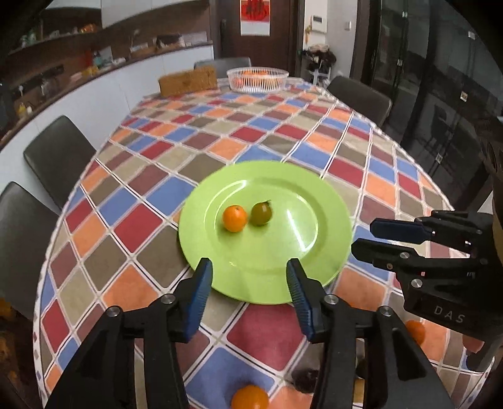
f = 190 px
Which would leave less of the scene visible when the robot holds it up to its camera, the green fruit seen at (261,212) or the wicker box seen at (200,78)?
The wicker box
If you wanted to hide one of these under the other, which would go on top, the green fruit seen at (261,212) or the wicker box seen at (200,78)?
The wicker box
